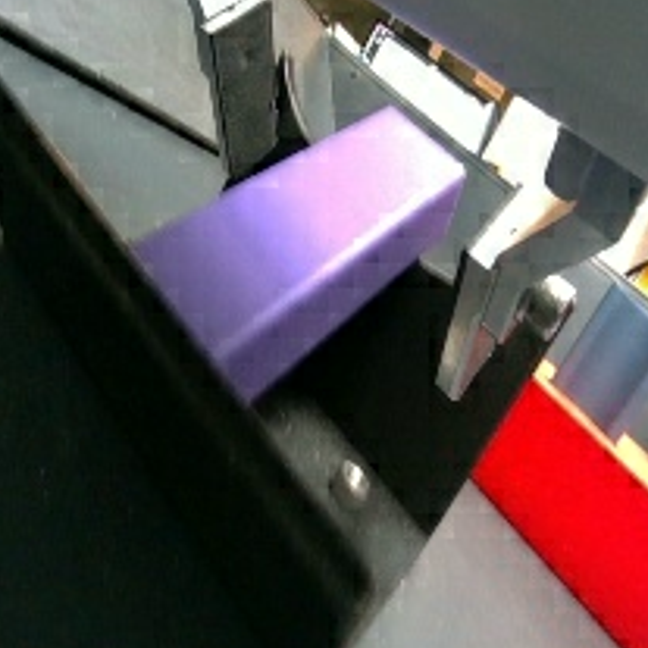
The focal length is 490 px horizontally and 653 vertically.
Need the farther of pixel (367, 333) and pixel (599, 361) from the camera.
pixel (599, 361)
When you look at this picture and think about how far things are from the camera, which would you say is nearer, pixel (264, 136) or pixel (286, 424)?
pixel (286, 424)
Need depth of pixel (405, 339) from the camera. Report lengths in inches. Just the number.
6
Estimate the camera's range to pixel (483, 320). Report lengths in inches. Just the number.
4
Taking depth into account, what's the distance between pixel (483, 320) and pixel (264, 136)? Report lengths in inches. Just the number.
4
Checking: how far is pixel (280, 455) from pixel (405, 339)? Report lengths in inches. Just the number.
4
